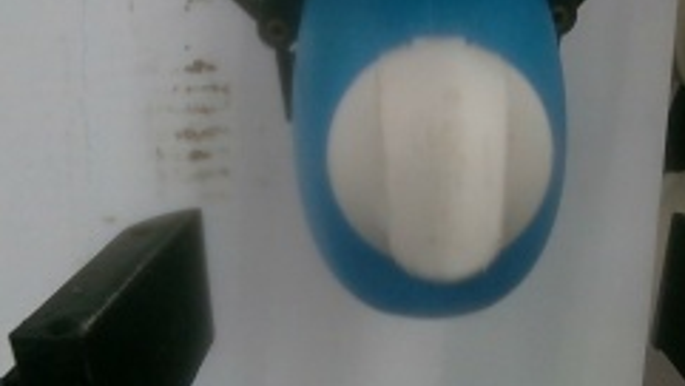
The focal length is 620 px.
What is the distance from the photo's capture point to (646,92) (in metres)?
0.31

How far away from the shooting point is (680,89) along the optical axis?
0.52 metres

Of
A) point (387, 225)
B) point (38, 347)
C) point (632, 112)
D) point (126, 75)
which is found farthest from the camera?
point (126, 75)

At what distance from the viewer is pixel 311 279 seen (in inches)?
12.88

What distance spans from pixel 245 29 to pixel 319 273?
13.2cm

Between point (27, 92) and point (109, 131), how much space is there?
0.05 m

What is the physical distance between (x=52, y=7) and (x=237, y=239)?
0.15 m

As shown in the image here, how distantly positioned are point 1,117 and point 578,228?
310mm

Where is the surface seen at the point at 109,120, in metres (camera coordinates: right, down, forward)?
(-0.122, -0.038, 0.333)

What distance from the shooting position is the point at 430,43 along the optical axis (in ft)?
0.31

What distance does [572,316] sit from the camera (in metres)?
0.32

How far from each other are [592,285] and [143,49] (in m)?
0.26

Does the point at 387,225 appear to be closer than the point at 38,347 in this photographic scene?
No

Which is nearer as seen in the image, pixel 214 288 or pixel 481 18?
pixel 481 18

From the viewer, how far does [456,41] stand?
0.310 ft

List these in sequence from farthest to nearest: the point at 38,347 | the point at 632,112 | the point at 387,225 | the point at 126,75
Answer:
the point at 126,75
the point at 632,112
the point at 387,225
the point at 38,347

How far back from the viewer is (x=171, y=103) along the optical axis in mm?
329

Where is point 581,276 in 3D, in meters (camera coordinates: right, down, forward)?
(0.125, 0.044, 0.314)

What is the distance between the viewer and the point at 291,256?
328 mm

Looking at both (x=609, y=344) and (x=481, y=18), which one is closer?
(x=481, y=18)

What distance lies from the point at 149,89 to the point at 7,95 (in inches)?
3.05

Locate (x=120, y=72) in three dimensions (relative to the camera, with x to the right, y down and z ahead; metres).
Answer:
(-0.115, -0.063, 0.331)

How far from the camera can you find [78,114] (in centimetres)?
33.5
